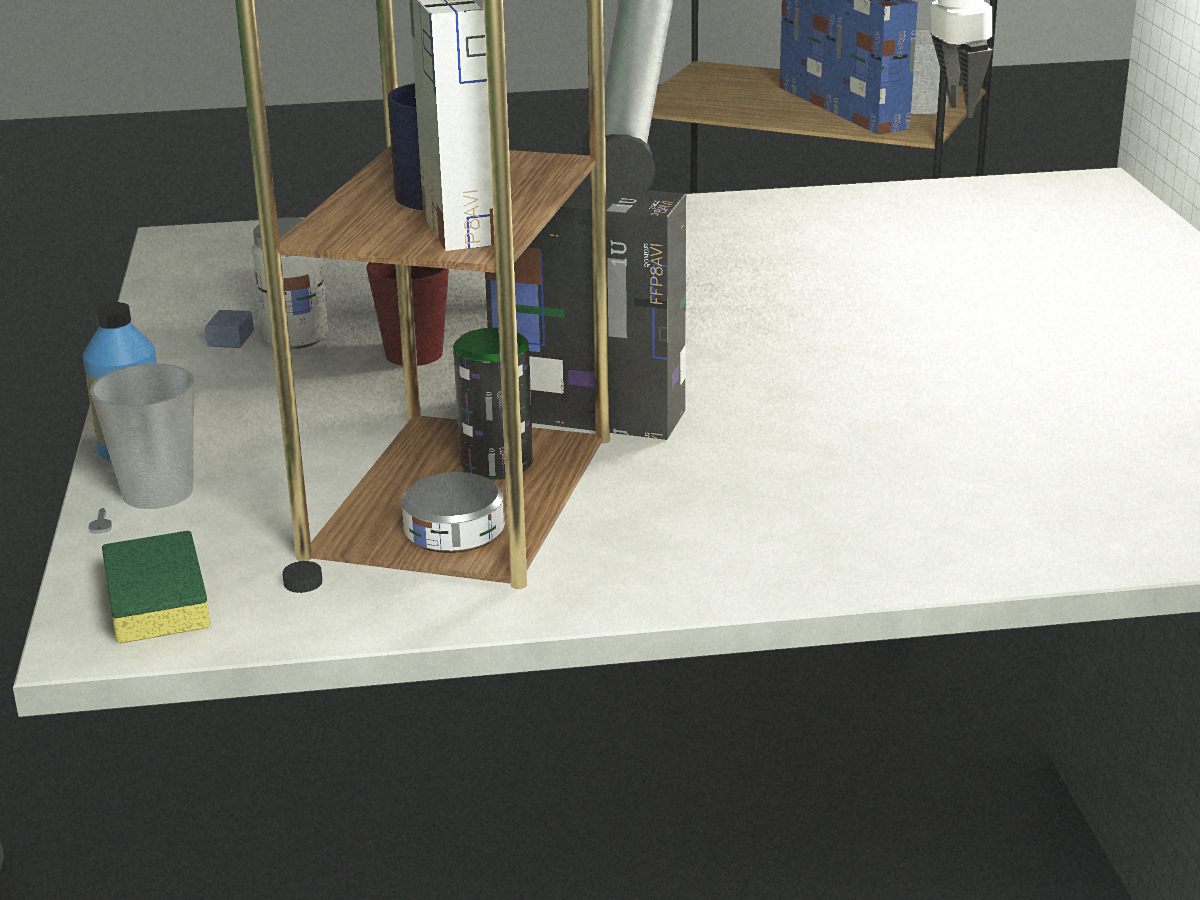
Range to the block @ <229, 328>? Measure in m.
around 1.89 m

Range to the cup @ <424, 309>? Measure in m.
around 1.82 m

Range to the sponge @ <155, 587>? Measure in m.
around 1.42 m

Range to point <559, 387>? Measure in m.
around 1.70 m

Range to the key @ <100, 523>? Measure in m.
around 1.56 m

